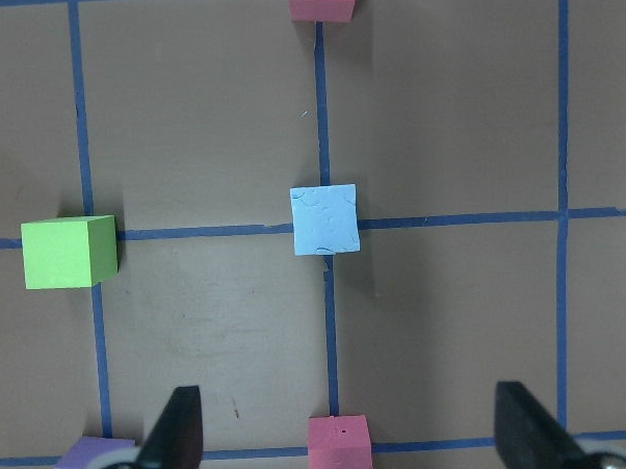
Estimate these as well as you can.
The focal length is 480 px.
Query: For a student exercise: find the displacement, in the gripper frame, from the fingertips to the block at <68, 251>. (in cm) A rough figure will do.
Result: left by 23, then up by 0, then forward by 27
